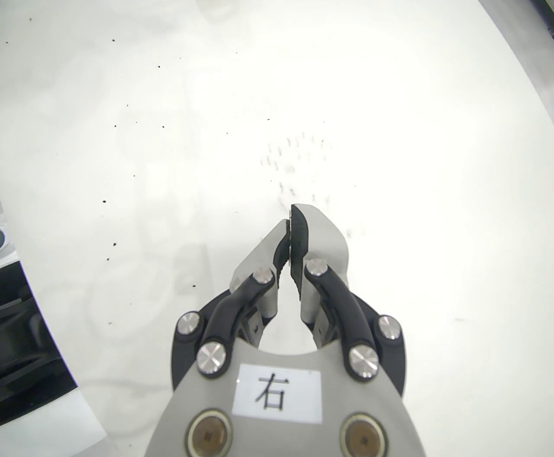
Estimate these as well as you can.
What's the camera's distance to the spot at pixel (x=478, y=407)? About 173 millimeters.
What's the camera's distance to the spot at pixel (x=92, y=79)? About 161 millimeters.
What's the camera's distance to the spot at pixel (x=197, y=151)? About 166 millimeters.
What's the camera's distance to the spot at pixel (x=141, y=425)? About 141 millimeters.
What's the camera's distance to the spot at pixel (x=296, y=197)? About 170 millimeters.
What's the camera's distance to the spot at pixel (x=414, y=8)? About 218 millimeters.
